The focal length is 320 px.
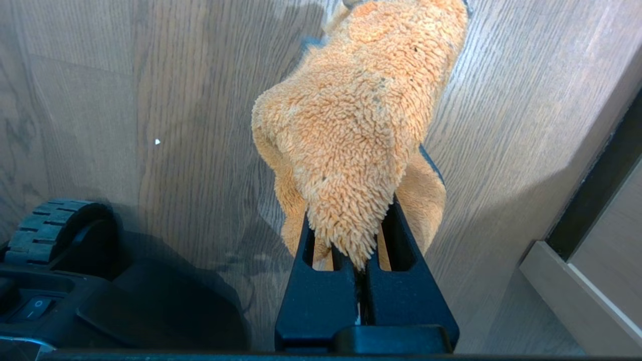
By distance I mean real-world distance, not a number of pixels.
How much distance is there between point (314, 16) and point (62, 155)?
40.9cm

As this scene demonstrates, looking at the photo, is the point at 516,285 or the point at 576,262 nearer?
the point at 576,262

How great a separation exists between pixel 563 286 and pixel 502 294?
11.0cm

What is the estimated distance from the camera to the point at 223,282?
1.810ft

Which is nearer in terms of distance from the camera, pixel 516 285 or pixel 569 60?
pixel 569 60

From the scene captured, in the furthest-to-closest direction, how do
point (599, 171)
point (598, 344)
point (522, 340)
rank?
point (522, 340), point (599, 171), point (598, 344)

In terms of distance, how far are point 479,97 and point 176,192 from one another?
0.446 meters

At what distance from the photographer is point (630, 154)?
1.285 ft

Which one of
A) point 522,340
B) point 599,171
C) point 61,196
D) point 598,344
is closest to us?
point 598,344

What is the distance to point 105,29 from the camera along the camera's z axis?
0.392 m

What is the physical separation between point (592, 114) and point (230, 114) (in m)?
0.473

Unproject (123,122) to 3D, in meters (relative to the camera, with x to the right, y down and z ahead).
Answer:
(-0.271, -0.078, 0.441)

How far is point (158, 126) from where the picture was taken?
1.451ft

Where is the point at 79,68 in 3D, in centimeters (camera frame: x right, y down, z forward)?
(-31.1, -14.2, 41.2)

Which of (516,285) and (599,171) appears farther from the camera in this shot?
(516,285)

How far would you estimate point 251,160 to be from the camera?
461mm

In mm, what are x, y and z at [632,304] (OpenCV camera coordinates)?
(359, 145, 359)

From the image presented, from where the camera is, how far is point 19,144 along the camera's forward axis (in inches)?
17.90

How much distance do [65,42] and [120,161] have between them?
162mm

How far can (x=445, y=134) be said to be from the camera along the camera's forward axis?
16.83 inches

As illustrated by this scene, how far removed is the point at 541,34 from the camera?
0.378 meters

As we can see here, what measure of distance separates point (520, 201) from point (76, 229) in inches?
24.04

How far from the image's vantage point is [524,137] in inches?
16.55
